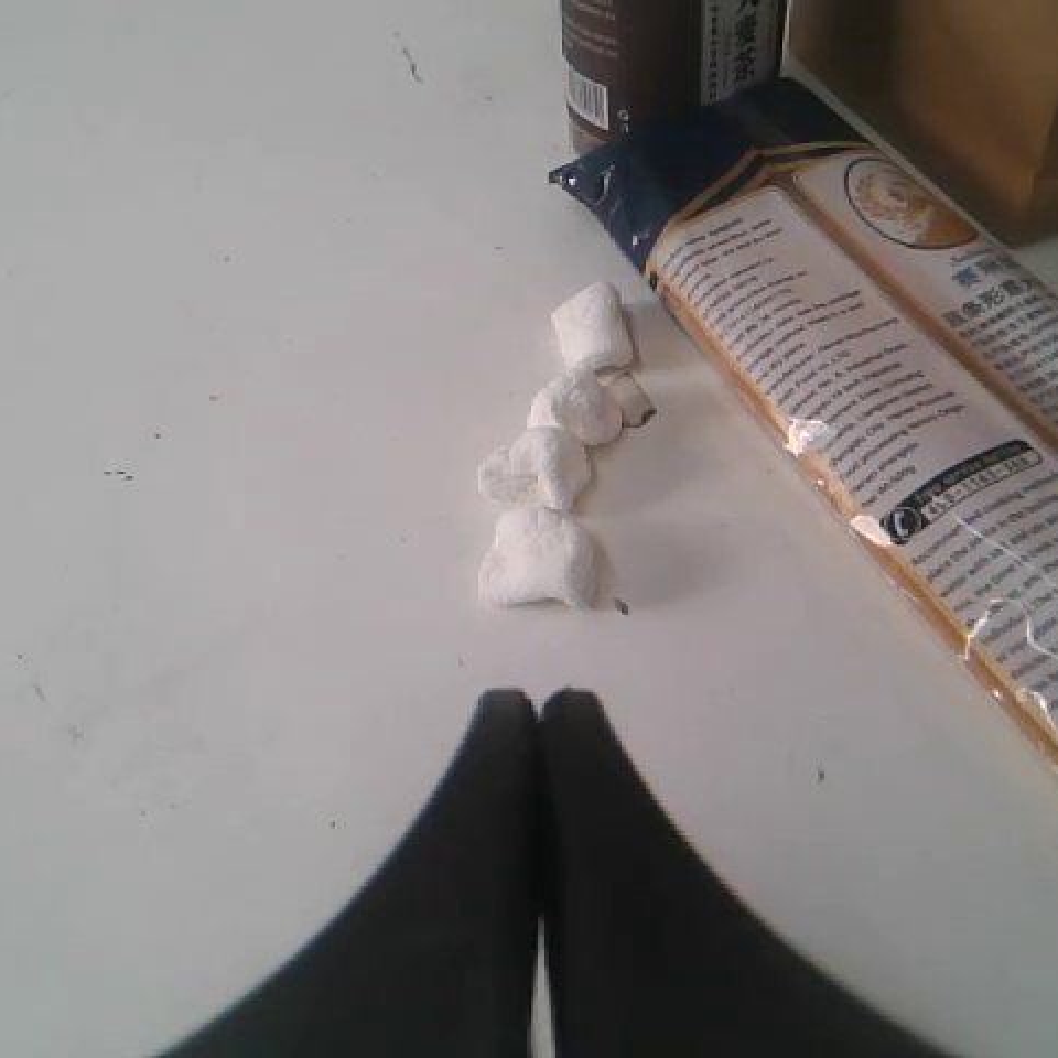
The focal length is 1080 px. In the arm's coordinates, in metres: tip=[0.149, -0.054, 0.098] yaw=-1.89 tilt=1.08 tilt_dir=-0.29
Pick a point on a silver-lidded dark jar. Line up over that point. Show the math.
Silver-lidded dark jar: pixel (671, 54)
Going straight down, the gripper lands at: (564, 1053)
Gap right in the image ~ 0.040 m
Gap up in the image ~ 0.263 m
Image right, in the arm's axes = (cos(yaw), sin(yaw)) = (cos(-1.89), sin(-1.89)) = (-0.314, -0.949)
Image up, in the arm's axes = (-sin(yaw), cos(yaw)) = (0.949, -0.314)
Move = gap right * image right + gap up * image up = 0.040 * (-0.314, -0.949) + 0.263 * (0.949, -0.314) = (0.237, -0.121) m
Goal = tip + move = (0.149, -0.054) + (0.237, -0.121) = (0.386, -0.175) m
Length of the move = sqrt(0.237**2 + (-0.121)**2) = 0.266 m
Lined up before moving (within 0.02 m)? 0.266 >= 0.02, so no
